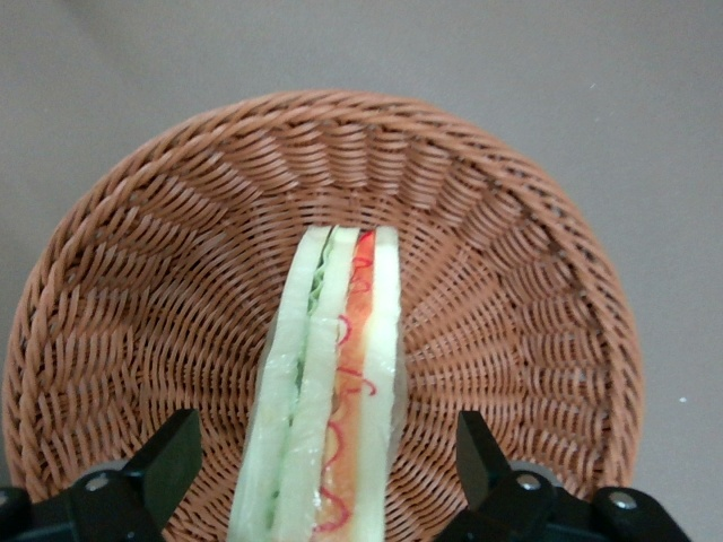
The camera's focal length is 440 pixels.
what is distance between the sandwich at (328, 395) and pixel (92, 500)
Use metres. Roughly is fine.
0.08
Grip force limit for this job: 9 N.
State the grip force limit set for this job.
The grip force limit is 9 N.
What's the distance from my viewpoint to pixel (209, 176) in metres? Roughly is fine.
0.21
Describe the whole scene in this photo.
A round, reddish-brown woven basket sits on a plain grey surface. Inside it is a sandwich-like item with pale layers, a strip of green and an orange-red layer with red squiggles, in what looks like a clear wrapper. Two black gripper fingers reach in from the bottom corners.
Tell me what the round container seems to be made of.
It seems to be made of woven wicker or a similar material.
